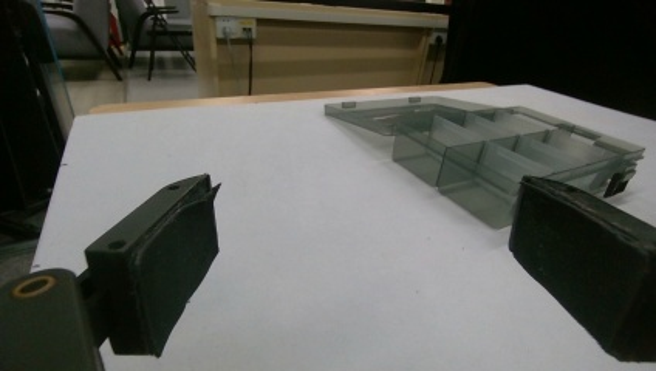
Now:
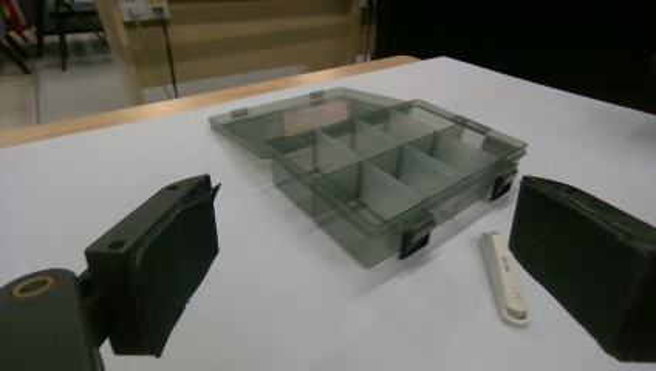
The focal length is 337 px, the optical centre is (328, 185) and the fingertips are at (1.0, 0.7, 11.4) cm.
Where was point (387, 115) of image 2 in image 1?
[494, 115]
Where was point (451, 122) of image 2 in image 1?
[557, 128]
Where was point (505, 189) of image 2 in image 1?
[620, 188]
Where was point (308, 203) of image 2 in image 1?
[434, 174]
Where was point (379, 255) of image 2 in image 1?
[507, 220]
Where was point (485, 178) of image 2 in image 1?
[605, 170]
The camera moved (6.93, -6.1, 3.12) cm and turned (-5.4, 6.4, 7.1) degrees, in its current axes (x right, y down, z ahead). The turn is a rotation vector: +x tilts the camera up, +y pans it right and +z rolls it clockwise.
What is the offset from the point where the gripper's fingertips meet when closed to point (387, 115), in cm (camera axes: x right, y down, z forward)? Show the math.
Same point in image 1: (494, 115)
Lens distortion: small
Corrected for the turn = (494, 115) rotated by (5.4, -6.4, -7.1) degrees = (442, 68)
Shift in x = 442 - 387 = 55 px
Pixels from centre = 442 - 328 = 114 px
Depth = (focal length * move right - pixels from centre * move ahead) / shift = (337 * 6.93 - 114 * 3.12) / 55 = (2335.41 - 355.68) / 55 = 1979.73 / 55 = 36.0 cm
Right of the camera = (x - centre x) * depth / focal length = (387 - 328) * 36.0 / 337 = 6.3 cm
Down from the camera = (y - centre y) * depth / focal length = (115 - 185) * 36.0 / 337 = -7.5 cm
From the fingertips = (right, down, depth) - fingertips = (6.3, -7.5, 36.0) - (1.0, 0.7, 11.4) = (5.3, -8.2, 24.6) cm
Between the fingers? no
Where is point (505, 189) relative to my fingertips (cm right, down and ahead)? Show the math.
Same point in image 1: (620, 188)
Lens distortion: small
Corrected for the turn = (620, 188) rotated by (5.4, -6.4, -7.1) degrees = (558, 126)
Shift in y = 126 - 189 = -63 px
Pixels from centre = 126 - 185 = -59 px
Depth = (focal length * move down - pixels from centre * move ahead) / shift = (337 * (-6.1) - (-59) * 3.12) / (-63) = (-2055.7 - (-184.08)) / (-63) = -1871.62 / (-63) = 29.7 cm
Right of the camera: about 15.7 cm
Down from the camera: about 0.3 cm
From the fingertips = (right, down, depth) - fingertips = (15.7, 0.3, 29.7) - (1.0, 0.7, 11.4) = (14.7, -0.4, 18.3) cm
Between the fingers? no
